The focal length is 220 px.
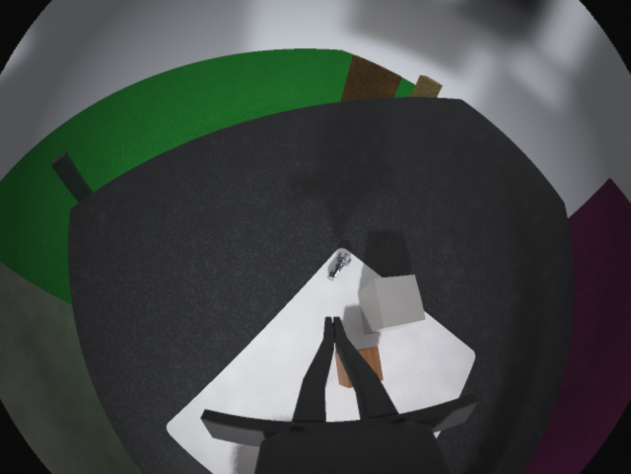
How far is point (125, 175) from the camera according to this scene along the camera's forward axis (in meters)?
0.25

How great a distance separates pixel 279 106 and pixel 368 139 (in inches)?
75.25

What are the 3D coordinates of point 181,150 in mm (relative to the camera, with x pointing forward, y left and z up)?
(296, 219, 141)

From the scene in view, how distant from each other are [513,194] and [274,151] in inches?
24.37

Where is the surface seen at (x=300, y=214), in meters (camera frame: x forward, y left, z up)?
(0.264, 0.018, 0.027)

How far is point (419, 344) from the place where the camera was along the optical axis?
0.20 meters

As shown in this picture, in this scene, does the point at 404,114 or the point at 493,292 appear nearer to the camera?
the point at 493,292

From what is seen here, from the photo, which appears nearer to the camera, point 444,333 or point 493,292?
point 444,333

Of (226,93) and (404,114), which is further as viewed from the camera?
(226,93)

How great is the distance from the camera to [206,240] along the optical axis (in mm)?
226

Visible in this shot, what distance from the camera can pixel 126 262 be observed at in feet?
0.63

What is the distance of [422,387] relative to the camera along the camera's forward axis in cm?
17.6

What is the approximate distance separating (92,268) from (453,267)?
0.48 meters

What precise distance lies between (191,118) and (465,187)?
7.068 ft

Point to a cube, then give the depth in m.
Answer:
[390,304], 0.175 m

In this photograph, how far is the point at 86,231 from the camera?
0.19 m

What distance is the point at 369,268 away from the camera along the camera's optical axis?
0.24 meters

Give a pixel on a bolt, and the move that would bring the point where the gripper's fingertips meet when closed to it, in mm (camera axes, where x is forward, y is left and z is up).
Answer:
[341, 261], offset (86, -16, 33)

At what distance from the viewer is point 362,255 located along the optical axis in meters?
0.25
